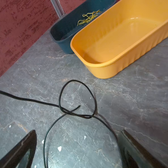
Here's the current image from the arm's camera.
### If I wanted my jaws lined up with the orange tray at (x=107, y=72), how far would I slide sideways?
right 71 millimetres

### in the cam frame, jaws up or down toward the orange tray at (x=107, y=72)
up

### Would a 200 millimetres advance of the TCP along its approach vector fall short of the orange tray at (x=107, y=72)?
no

